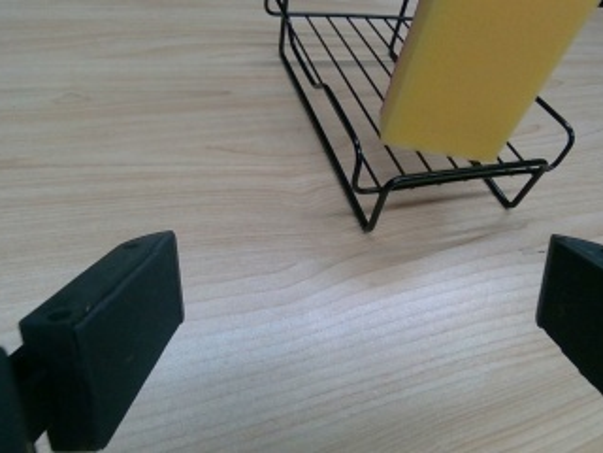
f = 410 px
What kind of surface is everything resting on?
It is a light surface with a wood-grain pattern.
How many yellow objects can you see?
There is one yellow object.
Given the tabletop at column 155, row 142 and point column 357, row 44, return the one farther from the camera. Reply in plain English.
Point column 357, row 44 is more distant.
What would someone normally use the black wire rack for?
A rack like that is normally used for holding or storing small items.
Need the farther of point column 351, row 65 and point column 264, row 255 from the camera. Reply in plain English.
My answer is point column 351, row 65.
